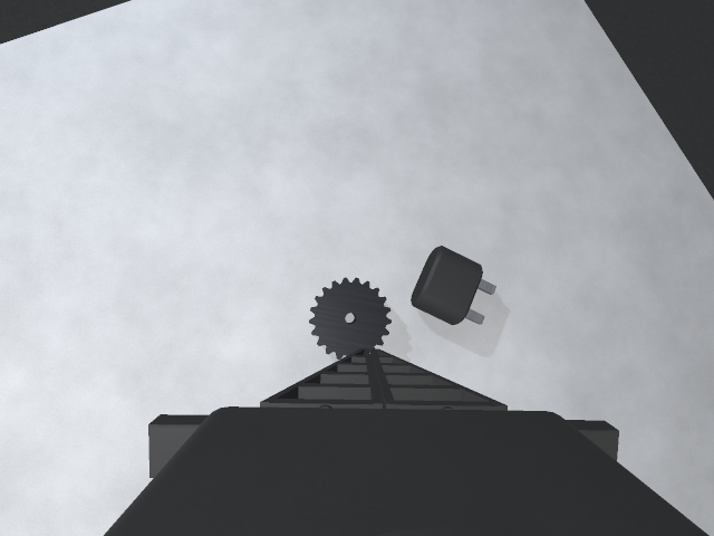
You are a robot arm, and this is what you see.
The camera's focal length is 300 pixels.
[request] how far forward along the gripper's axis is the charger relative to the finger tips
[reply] 2.2 centimeters
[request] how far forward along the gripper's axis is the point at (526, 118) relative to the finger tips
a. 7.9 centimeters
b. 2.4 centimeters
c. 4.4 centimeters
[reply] a. 7.9 centimeters
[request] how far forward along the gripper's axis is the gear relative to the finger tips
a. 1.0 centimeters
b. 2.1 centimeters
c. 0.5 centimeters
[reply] b. 2.1 centimeters
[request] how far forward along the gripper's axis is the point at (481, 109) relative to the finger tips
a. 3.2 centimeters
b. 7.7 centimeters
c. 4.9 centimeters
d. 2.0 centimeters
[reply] b. 7.7 centimeters
